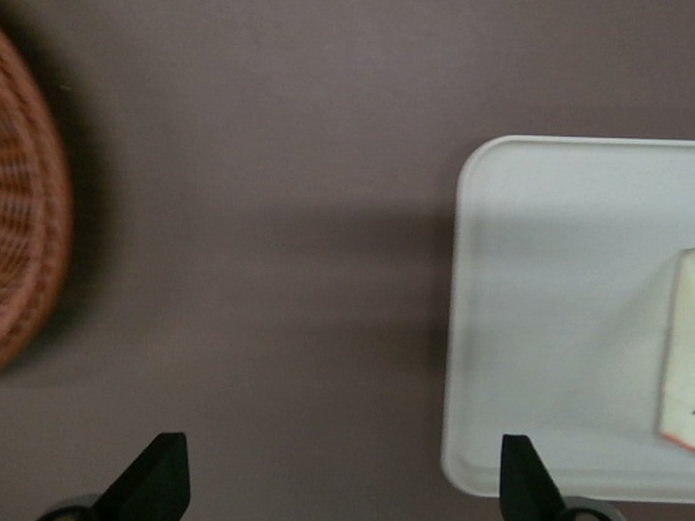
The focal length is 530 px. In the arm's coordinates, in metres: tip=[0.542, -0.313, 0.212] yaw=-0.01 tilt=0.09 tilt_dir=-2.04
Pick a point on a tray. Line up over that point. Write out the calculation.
Tray: at (550, 276)
Where the gripper would land: (380, 272)
Error right in the picture ~ 0.117 m
Error up in the picture ~ -0.003 m
Picture right, in the arm's axes = (cos(yaw), sin(yaw)) = (cos(-0.01), sin(-0.01)) = (1.000, -0.010)
Picture up, in the arm's axes = (-sin(yaw), cos(yaw)) = (0.010, 1.000)
Move = error right * picture right + error up * picture up = 0.117 * (1.000, -0.010) + (-0.003) * (0.010, 1.000) = (0.117, -0.004) m
New position = tip + move = (0.542, -0.313) + (0.117, -0.004) = (0.659, -0.317) m
Length of the move = sqrt(0.117**2 + (-0.004)**2) = 0.117 m
Lined up to begin with (within 0.02 m)? 0.117 >= 0.02, so no
